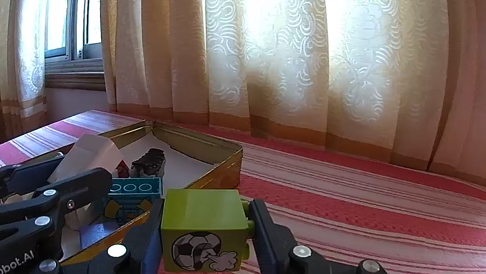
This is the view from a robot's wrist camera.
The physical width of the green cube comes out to 38 millimeters.
